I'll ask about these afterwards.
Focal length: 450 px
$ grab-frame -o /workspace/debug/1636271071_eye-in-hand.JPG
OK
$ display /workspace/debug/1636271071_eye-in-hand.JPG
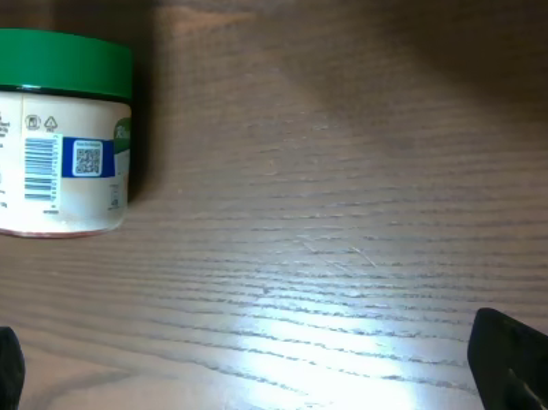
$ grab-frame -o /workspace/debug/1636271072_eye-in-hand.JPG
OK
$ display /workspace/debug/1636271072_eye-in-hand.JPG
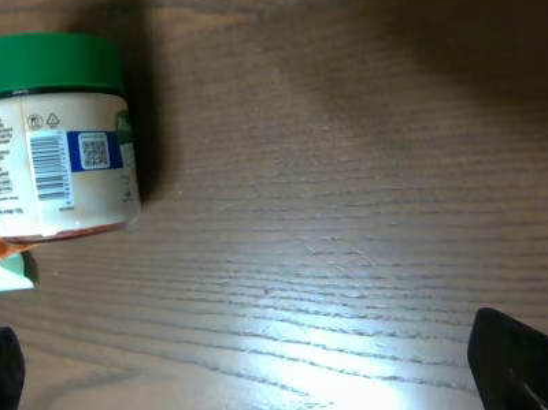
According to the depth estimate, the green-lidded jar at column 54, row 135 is 17.1 centimeters from the camera.
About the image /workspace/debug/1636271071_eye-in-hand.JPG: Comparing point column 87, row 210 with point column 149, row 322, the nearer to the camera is point column 87, row 210.
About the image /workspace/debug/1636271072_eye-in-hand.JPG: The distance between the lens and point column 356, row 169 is 19.7 centimeters.
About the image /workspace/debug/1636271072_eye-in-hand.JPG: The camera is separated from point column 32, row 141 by 16.9 centimeters.
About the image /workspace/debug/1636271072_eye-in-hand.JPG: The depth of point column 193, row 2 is 20.7 centimeters.
